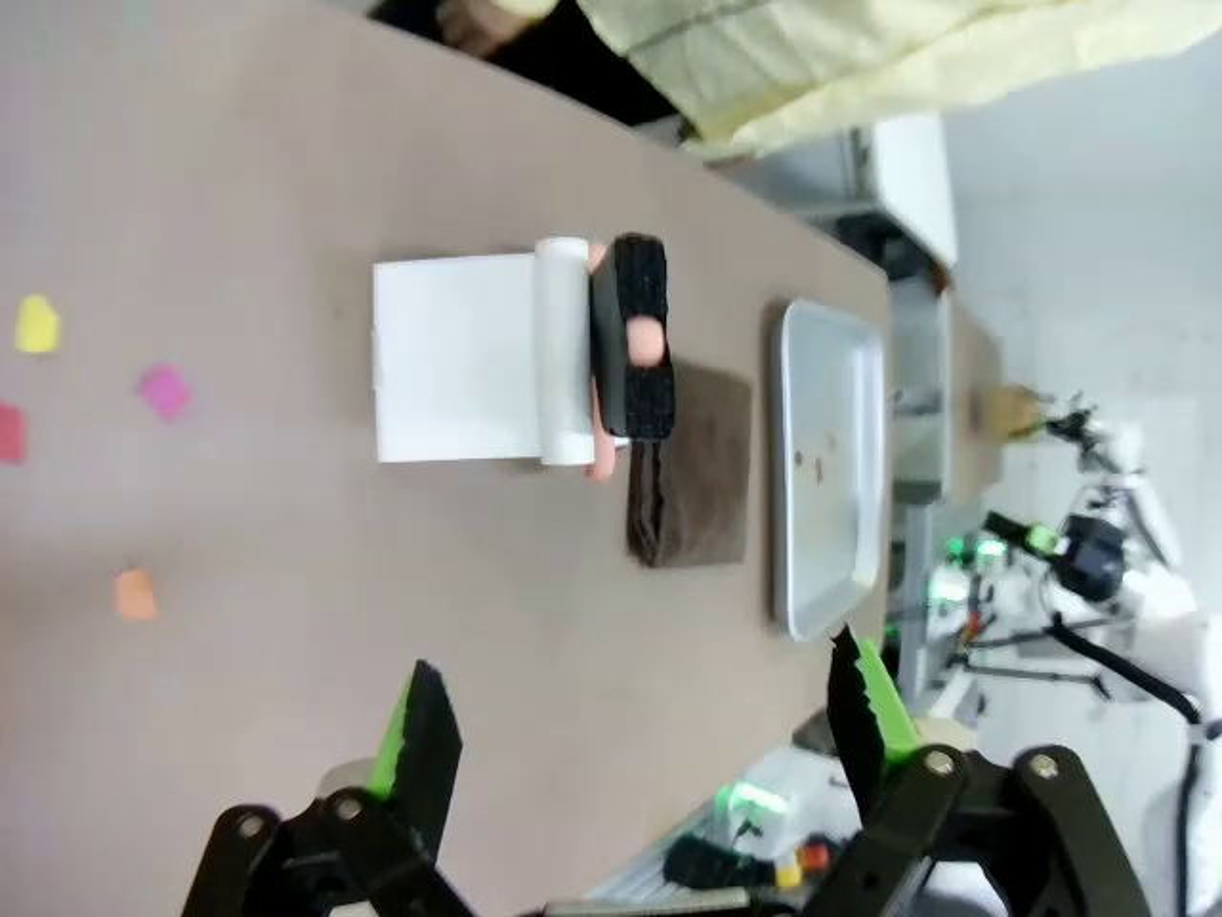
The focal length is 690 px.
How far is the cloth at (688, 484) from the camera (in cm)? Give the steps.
Real size ~ 16.2 cm
Edge pixels: (684, 566), (695, 366)
Size in the image = sqrt((695 - 684)**2 + (566 - 366)**2) = 200 px
Depth = focal length * real size / size in the image = 690 * 16.2 / 200 = 55.9 cm
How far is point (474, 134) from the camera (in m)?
0.368
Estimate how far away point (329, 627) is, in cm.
32.0
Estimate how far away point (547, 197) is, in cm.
41.8
